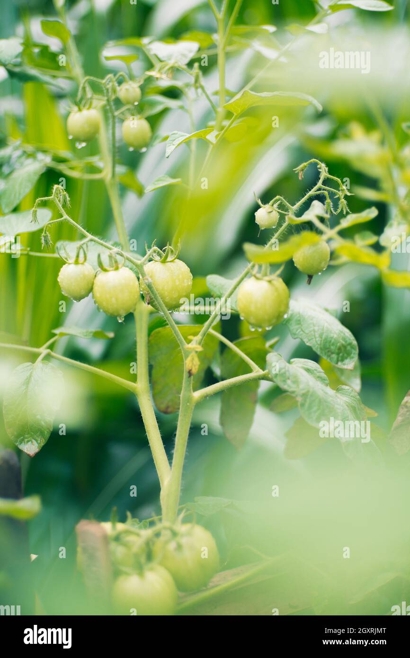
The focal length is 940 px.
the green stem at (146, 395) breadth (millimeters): 9
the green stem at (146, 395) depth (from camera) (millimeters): 674
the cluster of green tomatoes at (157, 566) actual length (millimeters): 84
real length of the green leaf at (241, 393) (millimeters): 89
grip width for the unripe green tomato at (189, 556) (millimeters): 40
